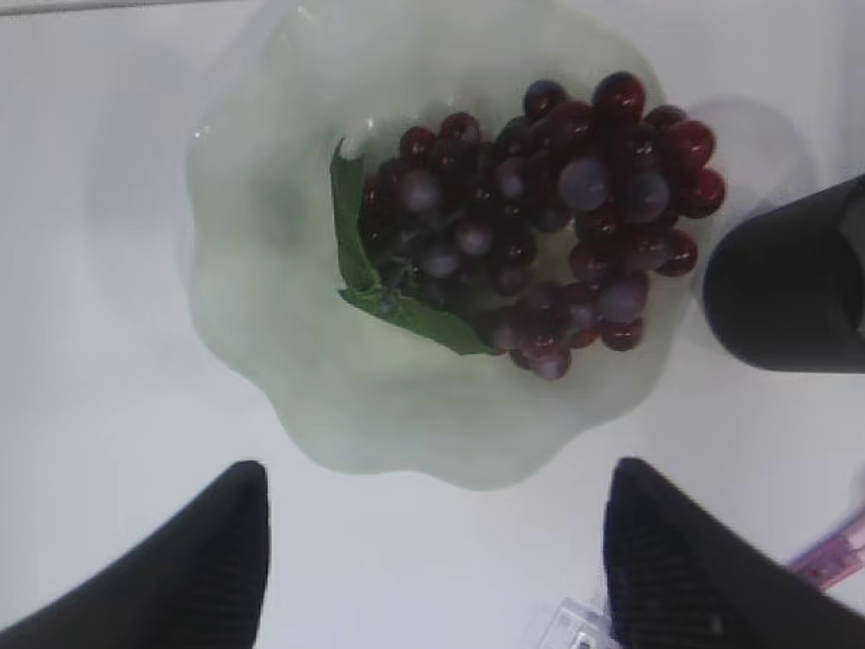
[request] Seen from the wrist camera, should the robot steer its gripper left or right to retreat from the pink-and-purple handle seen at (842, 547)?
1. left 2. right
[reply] 1
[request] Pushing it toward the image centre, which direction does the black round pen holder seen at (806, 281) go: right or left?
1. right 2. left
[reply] 2
